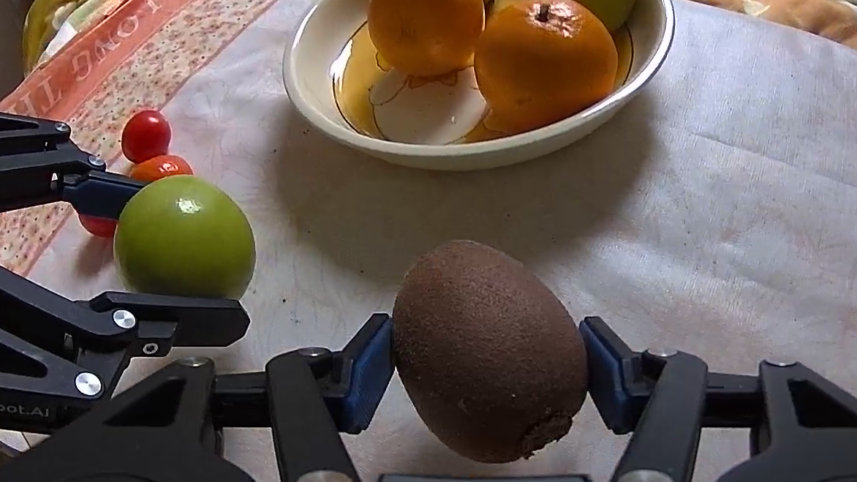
Edge to edge, how wide is the kiwi seen at (488, 353) in cm? Tell me briefly.

Looks like 4.2 centimeters.

Seen from the camera, which is farther off, the small red fruit seen at (147, 132) or the kiwi seen at (488, 353)? Tell me briefly.

That's the small red fruit.

